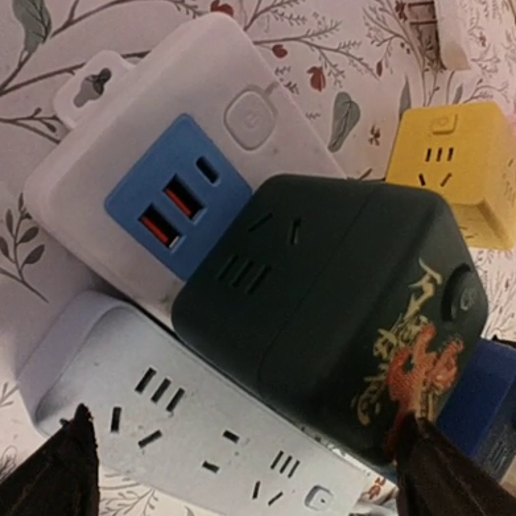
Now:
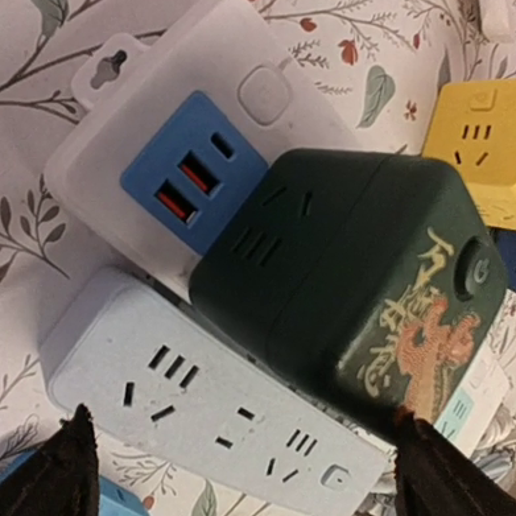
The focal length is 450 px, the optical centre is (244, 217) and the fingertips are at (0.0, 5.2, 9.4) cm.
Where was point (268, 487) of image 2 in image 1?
[254, 510]
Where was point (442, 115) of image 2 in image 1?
[405, 139]
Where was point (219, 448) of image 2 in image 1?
[206, 472]
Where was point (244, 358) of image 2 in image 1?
[229, 380]
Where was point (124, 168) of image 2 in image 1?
[109, 190]
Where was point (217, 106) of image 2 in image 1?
[203, 129]
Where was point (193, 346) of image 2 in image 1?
[179, 369]
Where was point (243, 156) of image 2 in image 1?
[227, 181]
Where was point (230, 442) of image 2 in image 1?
[216, 466]
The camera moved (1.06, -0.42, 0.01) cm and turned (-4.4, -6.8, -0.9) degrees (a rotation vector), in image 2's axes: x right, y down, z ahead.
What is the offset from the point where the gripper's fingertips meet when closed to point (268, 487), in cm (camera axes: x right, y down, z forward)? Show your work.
Match in image 1: (254, 510)
Lens distortion: too large to triangulate
Depth ≈ 15.4 cm
Right of the camera ≈ 0.9 cm
Down from the camera ≈ 10.5 cm
Offset = (right, down, depth) − fingertips = (0.9, 10.5, 15.4) − (0.0, 5.2, 9.4) = (0.9, 5.3, 6.0) cm
Between the fingers? no
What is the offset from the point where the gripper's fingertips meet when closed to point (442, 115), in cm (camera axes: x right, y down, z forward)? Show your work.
Match in image 1: (405, 139)
Lens distortion: too large to triangulate
Depth ≈ 21.3 cm
Right of the camera ≈ 10.2 cm
Down from the camera ≈ -5.2 cm
Offset = (right, down, depth) − fingertips = (10.2, -5.2, 21.3) − (0.0, 5.2, 9.4) = (10.2, -10.4, 11.9) cm
Between the fingers? no
